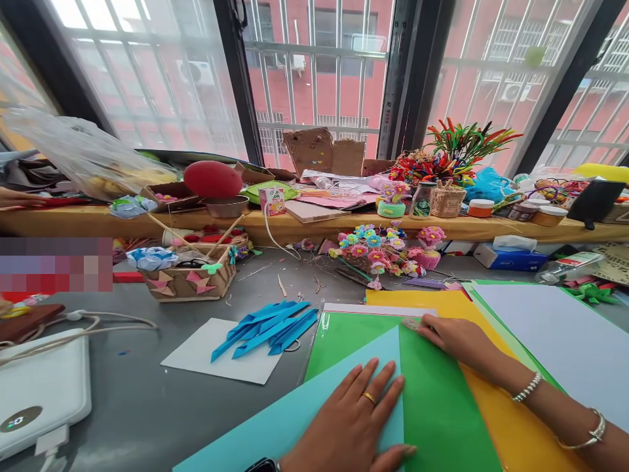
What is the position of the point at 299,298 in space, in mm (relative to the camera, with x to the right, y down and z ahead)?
(-25, 161, 425)

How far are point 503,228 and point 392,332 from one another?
449mm

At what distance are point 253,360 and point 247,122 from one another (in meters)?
1.13

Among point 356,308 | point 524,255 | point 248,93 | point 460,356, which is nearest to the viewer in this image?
point 460,356

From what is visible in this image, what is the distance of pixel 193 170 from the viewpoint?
52.1cm

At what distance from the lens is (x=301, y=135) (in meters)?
0.98

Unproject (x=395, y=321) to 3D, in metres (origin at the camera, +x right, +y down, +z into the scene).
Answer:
(0.140, 0.197, 0.343)

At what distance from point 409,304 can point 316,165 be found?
942 millimetres

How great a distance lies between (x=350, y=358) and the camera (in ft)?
0.95

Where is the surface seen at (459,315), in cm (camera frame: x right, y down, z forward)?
(26.0, 19.4, 33.3)

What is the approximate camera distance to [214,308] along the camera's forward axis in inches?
16.25

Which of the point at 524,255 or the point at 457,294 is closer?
the point at 457,294

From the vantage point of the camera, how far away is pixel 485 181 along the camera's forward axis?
1.885ft

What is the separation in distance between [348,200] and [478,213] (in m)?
0.39

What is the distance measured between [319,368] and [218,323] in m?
0.19

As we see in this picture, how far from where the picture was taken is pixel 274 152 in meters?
1.14

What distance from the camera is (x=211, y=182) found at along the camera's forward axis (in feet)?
1.74

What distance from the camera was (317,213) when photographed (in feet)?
1.71

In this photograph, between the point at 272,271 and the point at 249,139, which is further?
the point at 249,139

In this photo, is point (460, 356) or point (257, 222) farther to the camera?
point (257, 222)

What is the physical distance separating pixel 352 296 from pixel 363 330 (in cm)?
8.6

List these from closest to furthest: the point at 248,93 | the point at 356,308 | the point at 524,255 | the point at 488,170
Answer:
the point at 356,308, the point at 524,255, the point at 488,170, the point at 248,93

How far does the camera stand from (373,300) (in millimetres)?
389
